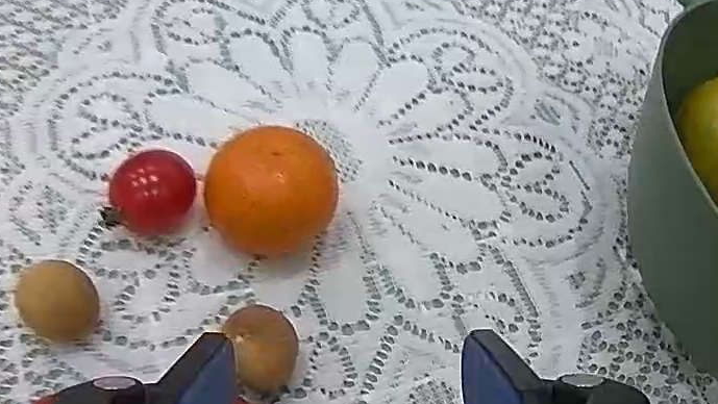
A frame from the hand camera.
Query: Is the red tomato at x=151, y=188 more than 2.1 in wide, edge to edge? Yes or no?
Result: no
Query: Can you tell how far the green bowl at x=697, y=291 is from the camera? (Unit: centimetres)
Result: About 24.7 cm.
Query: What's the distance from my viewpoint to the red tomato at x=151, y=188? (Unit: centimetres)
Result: Depth: 26.7 cm.
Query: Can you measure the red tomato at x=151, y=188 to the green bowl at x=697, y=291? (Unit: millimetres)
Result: It comes to 193 mm.
